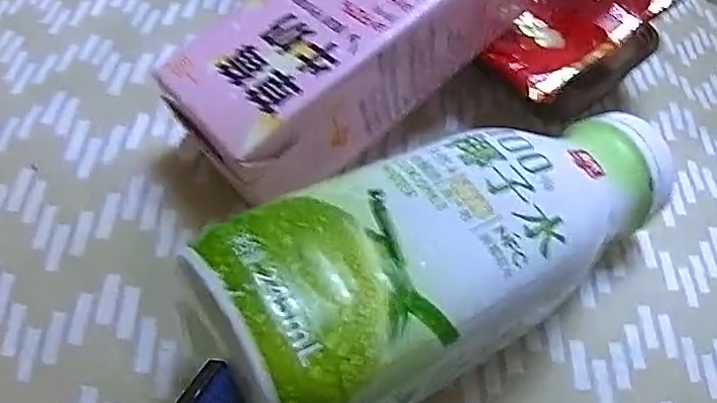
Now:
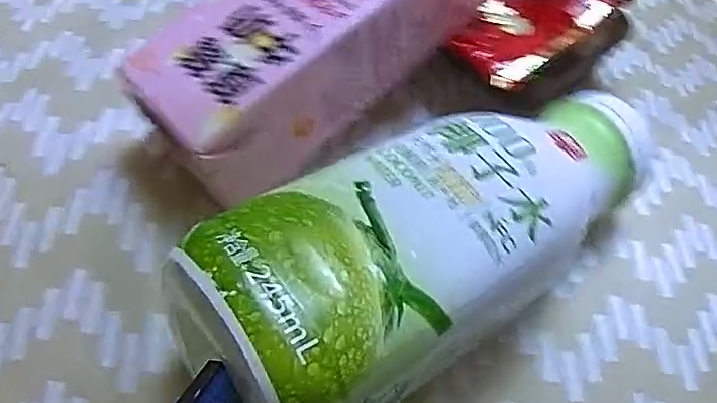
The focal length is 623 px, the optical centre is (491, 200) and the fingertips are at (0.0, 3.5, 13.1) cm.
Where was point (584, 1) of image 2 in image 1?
[616, 15]
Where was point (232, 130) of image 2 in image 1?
[274, 139]
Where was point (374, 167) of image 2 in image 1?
[389, 176]
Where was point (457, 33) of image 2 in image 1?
[491, 46]
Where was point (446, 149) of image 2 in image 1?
[462, 162]
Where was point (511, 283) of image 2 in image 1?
[522, 296]
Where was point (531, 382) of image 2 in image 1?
[563, 389]
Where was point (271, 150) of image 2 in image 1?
[309, 159]
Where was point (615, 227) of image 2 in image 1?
[643, 238]
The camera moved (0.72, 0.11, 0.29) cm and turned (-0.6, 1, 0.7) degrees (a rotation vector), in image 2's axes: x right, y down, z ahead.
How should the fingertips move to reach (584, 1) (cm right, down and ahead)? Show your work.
Match in image 1: (616, 15)
Lens distortion: too large to triangulate
Depth by eye ≈ 22.5 cm
Right of the camera ≈ 3.5 cm
Down from the camera ≈ -7.5 cm
From the fingertips = (right, down, depth) − fingertips = (3.5, -7.5, 22.5) − (0.0, 3.5, 13.1) = (3.5, -11.0, 9.4) cm
Between the fingers? no
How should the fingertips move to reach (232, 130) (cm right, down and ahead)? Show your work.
Match in image 1: (274, 139)
Lens distortion: too large to triangulate
Depth by eye ≈ 14.7 cm
Right of the camera ≈ -6.5 cm
Down from the camera ≈ -1.8 cm
From the fingertips = (right, down, depth) − fingertips = (-6.5, -1.8, 14.7) − (0.0, 3.5, 13.1) = (-6.5, -5.3, 1.6) cm
Between the fingers? no
